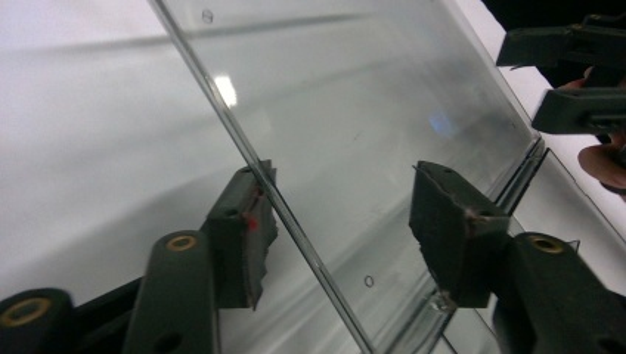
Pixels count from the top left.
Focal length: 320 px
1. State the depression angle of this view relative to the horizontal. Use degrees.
50°
